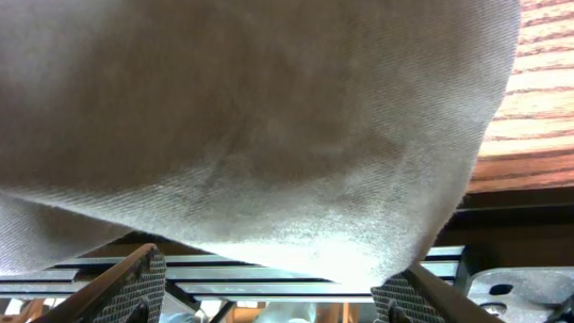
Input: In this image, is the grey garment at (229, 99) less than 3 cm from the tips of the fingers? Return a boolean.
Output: false
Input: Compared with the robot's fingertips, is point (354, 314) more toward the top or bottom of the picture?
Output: bottom
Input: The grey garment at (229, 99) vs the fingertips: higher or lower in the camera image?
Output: higher
